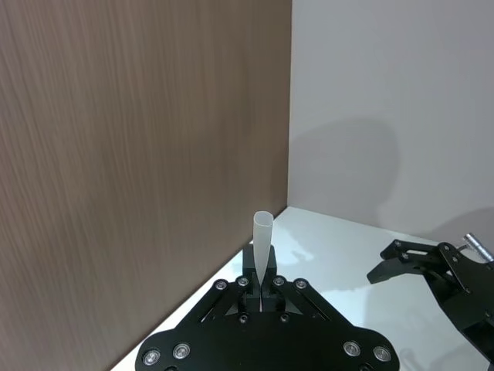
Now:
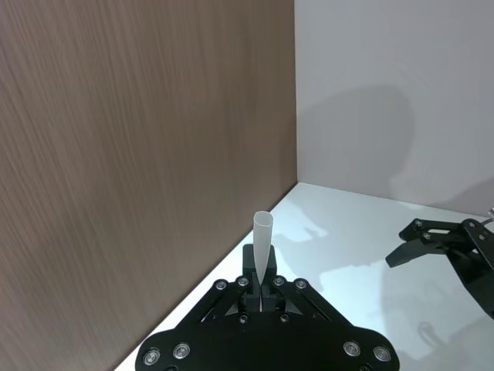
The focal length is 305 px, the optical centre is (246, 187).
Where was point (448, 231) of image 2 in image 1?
[425, 253]
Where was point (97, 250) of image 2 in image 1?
[88, 259]
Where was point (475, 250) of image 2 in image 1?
[449, 272]
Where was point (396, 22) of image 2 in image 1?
[385, 61]
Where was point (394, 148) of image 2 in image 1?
[380, 178]
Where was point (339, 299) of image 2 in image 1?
hidden
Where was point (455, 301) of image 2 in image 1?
[435, 329]
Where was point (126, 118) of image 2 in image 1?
[127, 133]
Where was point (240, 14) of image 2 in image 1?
[241, 43]
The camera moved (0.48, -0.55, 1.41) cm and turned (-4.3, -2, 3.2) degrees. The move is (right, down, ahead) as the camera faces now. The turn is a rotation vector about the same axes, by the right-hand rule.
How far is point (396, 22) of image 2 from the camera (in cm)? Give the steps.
Match in image 1: (385, 61)
Lens distortion: small
Without the rotation = (385, 61) rotated by (4.3, 2, -3.2) degrees = (395, 22)
Shift in x = 395 - 396 = -1 px, too small to triangulate
Estimated depth ≈ 56.8 cm
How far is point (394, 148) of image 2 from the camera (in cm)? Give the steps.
Match in image 1: (380, 178)
Lens distortion: small
Without the rotation = (380, 178) rotated by (4.3, 2, -3.2) degrees = (392, 147)
Shift in x = 392 - 394 = -2 px, too small to triangulate
Estimated depth ≈ 68.0 cm
